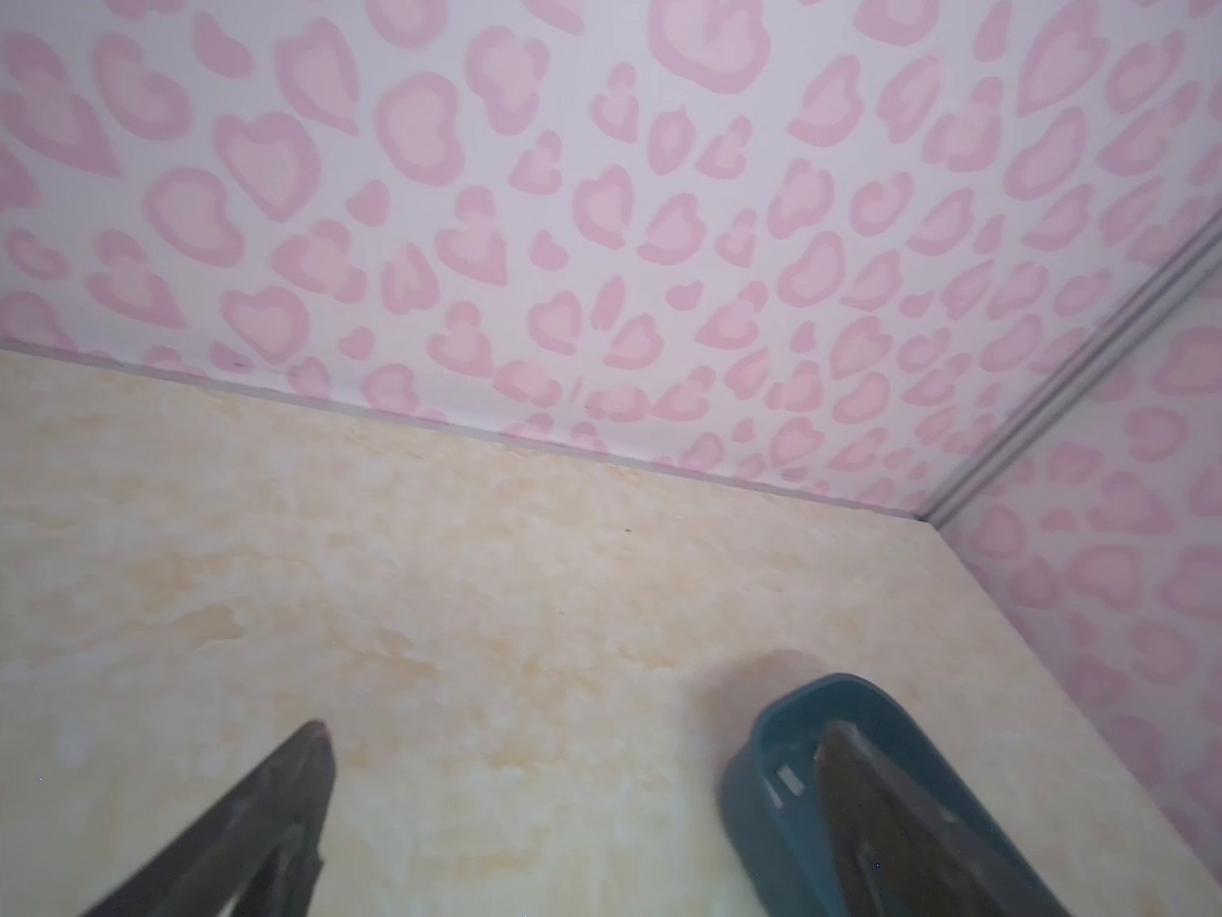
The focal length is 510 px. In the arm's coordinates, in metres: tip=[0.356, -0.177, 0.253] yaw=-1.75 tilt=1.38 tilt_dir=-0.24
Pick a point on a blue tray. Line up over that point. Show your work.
Blue tray: at (775, 832)
Spot straight below the gripper: below the picture
Error right in the picture ≈ 0.193 m
Error up in the picture ≈ 0.062 m
Picture right, in the arm's axes = (cos(yaw), sin(yaw)) = (cos(-1.75), sin(-1.75)) = (-0.178, -0.984)
Picture up, in the arm's axes = (-sin(yaw), cos(yaw)) = (0.984, -0.178)
Move = error right × picture right + error up × picture up = 0.193 × (-0.178, -0.984) + 0.062 × (0.984, -0.178) = (0.027, -0.201) m
New position = tip + move = (0.356, -0.177) + (0.027, -0.201) = (0.383, -0.378) m
Distance to move = √(0.027² + (-0.201)²) = 0.203 m
Lined up before moving (within 0.02 m)? 0.203 ≥ 0.02, so no
